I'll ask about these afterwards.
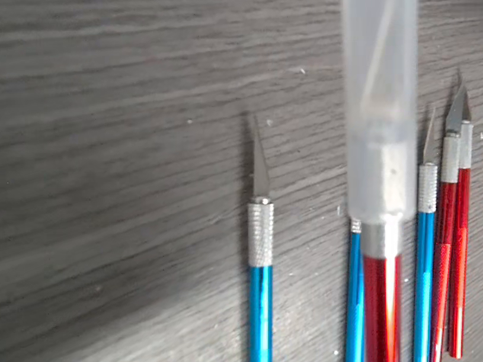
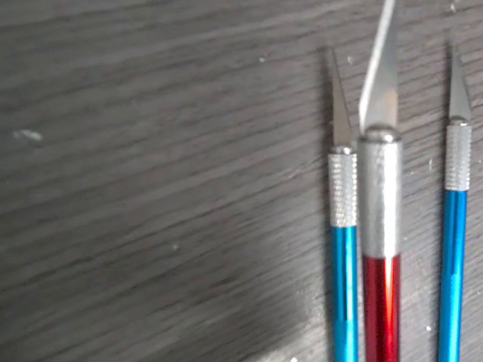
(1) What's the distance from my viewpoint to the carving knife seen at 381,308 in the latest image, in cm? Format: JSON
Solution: {"result_cm": 7.2}
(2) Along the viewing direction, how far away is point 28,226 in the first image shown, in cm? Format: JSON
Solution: {"result_cm": 11.7}
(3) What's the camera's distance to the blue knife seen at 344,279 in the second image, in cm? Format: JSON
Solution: {"result_cm": 11.2}
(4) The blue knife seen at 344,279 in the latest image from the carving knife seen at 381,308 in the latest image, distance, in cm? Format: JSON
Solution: {"result_cm": 4.0}
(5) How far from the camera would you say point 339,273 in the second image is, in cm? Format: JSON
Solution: {"result_cm": 11.3}
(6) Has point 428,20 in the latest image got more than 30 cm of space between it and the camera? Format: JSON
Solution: {"result": false}
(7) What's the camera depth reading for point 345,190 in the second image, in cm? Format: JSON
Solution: {"result_cm": 10.9}
